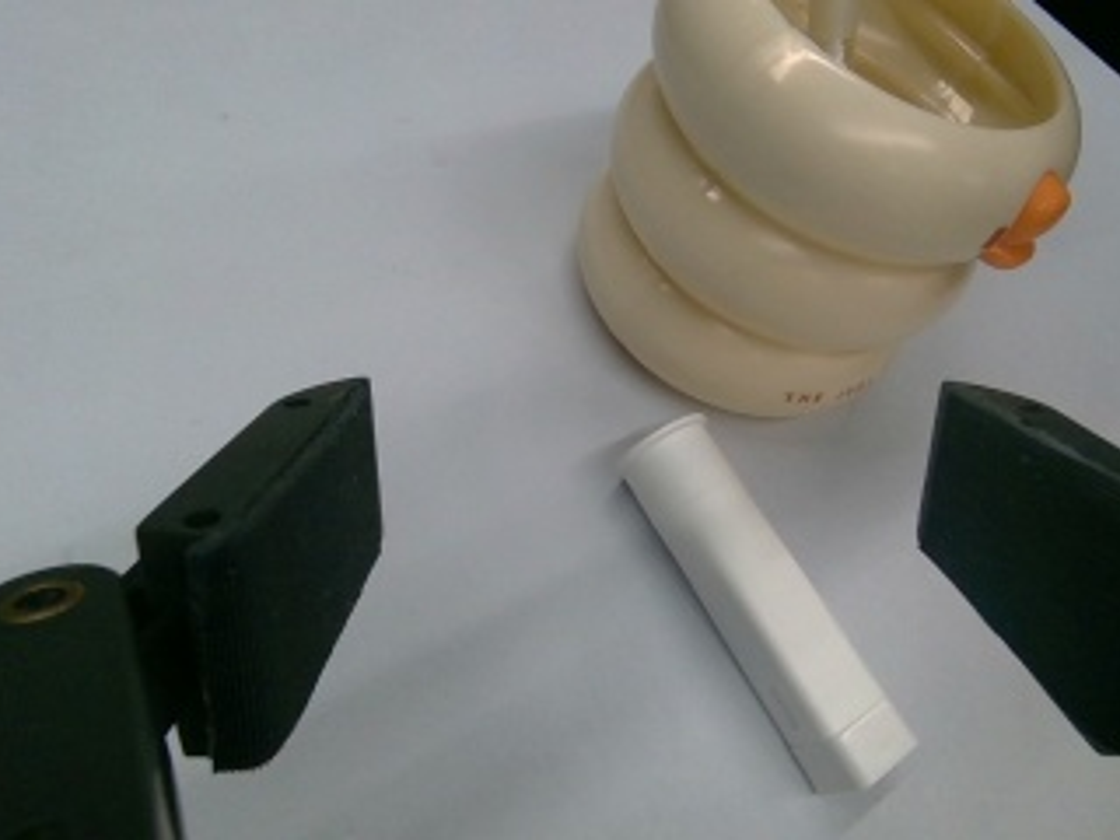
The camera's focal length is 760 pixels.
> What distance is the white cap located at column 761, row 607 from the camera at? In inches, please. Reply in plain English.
The white cap located at column 761, row 607 appears at a camera distance of 6.5 inches.
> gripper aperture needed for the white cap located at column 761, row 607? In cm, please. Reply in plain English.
Side to side, the width of the white cap located at column 761, row 607 is about 2.3 centimetres.
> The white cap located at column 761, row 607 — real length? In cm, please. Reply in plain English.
The longest side of the white cap located at column 761, row 607 is approximately 8.7 centimetres.
